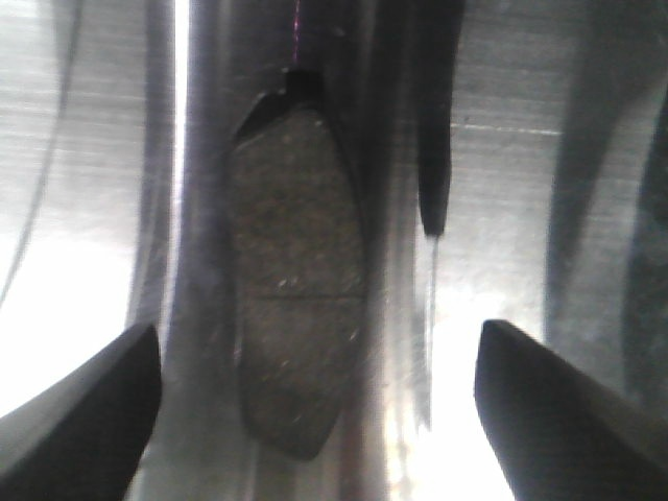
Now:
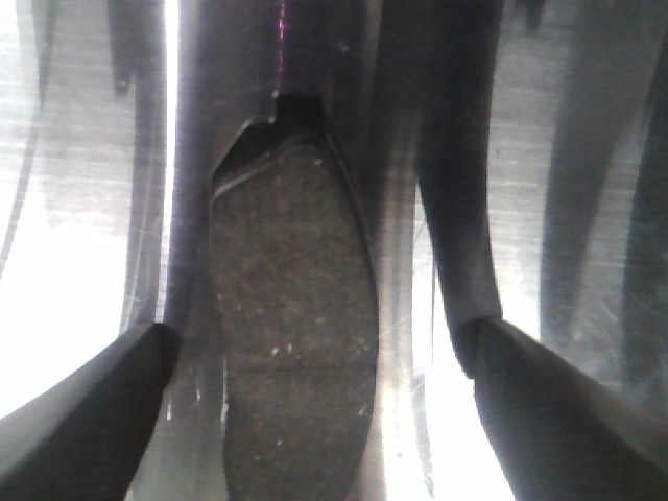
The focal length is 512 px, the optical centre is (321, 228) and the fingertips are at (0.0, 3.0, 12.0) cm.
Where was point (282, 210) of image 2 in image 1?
[289, 163]
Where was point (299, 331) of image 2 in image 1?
[302, 266]
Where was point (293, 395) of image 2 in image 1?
[297, 321]
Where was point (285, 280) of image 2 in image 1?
[291, 222]
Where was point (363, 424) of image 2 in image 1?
[355, 347]
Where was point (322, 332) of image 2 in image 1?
[321, 266]
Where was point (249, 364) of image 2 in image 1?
[261, 295]
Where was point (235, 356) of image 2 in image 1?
[249, 287]
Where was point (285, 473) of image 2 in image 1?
[288, 391]
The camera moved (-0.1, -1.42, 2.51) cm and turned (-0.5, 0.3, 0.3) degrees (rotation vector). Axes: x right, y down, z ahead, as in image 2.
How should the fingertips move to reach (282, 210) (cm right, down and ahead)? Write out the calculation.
Same point in image 1: (289, 163)
Lens distortion: small
Without the rotation = (289, 163) rotated by (0.5, -0.3, -0.3) degrees = (286, 159)
Parallax in y = 159 − 210 = -51 px
Pixels from centre = 159 − 228 = -69 px
Depth = (focal length × move down − pixels from centre × move ahead) ÷ parallax = (512 × (-1.42) − (-69) × 2.51) ÷ (-51) = (-727.04 − (-173.19)) ÷ (-51) = -553.85 ÷ (-51) = 10.9 cm
Right of the camera = (x − centre x) × depth ÷ focal length = (282 − 321) × 10.9 ÷ 512 = -0.8 cm
Down from the camera = (y − centre y) × depth ÷ focal length = (210 − 228) × 10.9 ÷ 512 = -0.4 cm
From the fingertips = (right, down, depth) − fingertips = (-0.8, -0.4, 10.9) − (0.0, 3.0, 12.0) = (-0.8, -3.4, -1.1) cm
Between the fingers? no
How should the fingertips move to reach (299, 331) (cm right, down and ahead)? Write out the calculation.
Same point in image 1: (302, 266)
Lens distortion: small
Without the rotation = (302, 266) rotated by (0.5, -0.3, -0.3) degrees = (300, 262)
Parallax in y = 262 − 331 = -69 px
Pixels from centre = 262 − 228 = 34 px
Depth = (focal length × move down − pixels from centre × move ahead) ÷ parallax = (512 × (-1.42) − 34 × 2.51) ÷ (-69) = (-727.04 − 85.34) ÷ (-69) = -812.38 ÷ (-69) = 11.8 cm
Right of the camera = (x − centre x) × depth ÷ focal length = (299 − 321) × 11.8 ÷ 512 = -0.5 cm
Down from the camera = (y − centre y) × depth ÷ focal length = (331 − 228) × 11.8 ÷ 512 = 2.4 cm
From the fingertips = (right, down, depth) − fingertips = (-0.5, 2.4, 11.8) − (0.0, 3.0, 12.0) = (-0.5, -0.6, -0.2) cm
Between the fingers? yes
